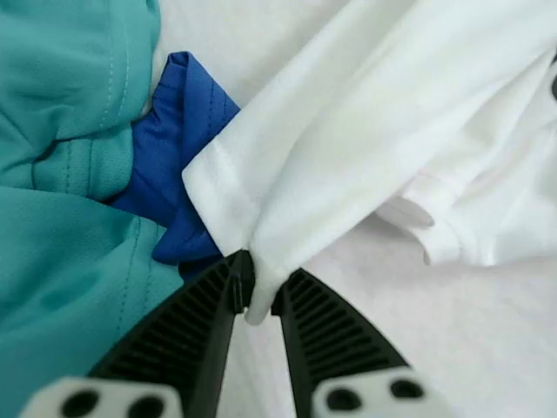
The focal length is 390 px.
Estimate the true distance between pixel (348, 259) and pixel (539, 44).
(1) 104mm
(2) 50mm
(1) 104mm
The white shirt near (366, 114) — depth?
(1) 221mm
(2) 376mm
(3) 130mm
(3) 130mm
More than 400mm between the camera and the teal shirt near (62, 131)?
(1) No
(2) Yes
(1) No
